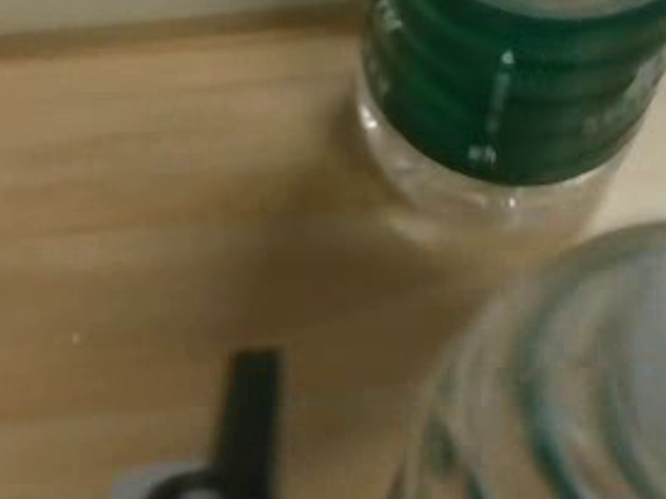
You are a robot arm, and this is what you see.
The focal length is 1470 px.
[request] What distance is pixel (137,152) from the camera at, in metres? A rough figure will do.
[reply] 0.32 metres
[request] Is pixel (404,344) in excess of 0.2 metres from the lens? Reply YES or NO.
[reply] YES
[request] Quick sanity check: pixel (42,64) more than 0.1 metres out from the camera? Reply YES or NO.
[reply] YES
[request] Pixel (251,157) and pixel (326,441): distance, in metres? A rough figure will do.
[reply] 0.07 metres
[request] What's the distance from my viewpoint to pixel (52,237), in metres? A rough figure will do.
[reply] 0.31 metres
